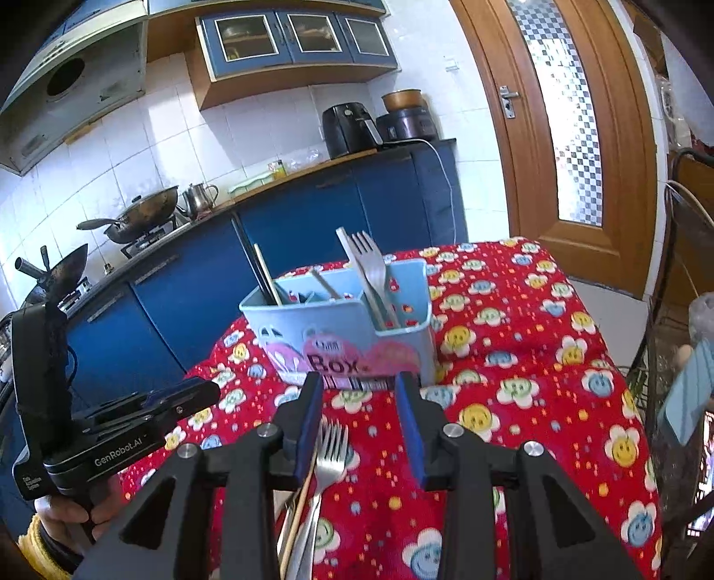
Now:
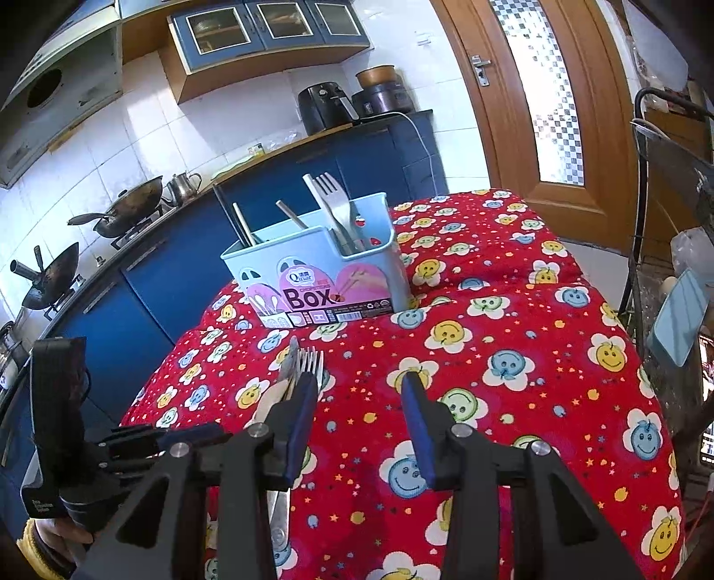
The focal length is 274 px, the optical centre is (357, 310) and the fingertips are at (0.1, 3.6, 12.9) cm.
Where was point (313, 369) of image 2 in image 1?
[337, 444]
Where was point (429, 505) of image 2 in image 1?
out of view
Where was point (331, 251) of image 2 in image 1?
[365, 327]
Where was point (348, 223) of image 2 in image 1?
[382, 288]
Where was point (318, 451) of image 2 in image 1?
[341, 530]
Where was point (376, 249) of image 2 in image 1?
[413, 328]
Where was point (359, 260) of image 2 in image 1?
[394, 338]
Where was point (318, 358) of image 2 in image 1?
[342, 433]
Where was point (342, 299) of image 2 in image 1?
[369, 370]
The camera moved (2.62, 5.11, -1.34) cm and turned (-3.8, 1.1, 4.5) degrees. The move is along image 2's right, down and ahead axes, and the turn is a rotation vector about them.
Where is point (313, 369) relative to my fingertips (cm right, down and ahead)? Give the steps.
Match in image 1: (337, 444)
Lens distortion: too large to triangulate
Depth ≈ 24.1 cm
Right of the camera ≈ -4.0 cm
Down from the camera ≈ 5.3 cm
From the fingertips = (right, down, depth) - fingertips = (-4.0, 5.3, 24.1) - (0.1, 3.6, 12.9) = (-4.1, 1.7, 11.2) cm
Is that point where the fingertips would close? no
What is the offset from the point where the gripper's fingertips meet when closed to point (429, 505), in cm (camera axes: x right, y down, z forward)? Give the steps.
Match in image 1: out of view, so can't triangulate
Depth ≈ 12.2 cm
Right of the camera ≈ 4.0 cm
Down from the camera ≈ 11.0 cm
From the fingertips = (right, down, depth) - fingertips = (4.0, 11.0, 12.2) - (0.1, 3.6, 12.9) = (3.9, 7.4, -0.7) cm
Is that point where the fingertips would close? no
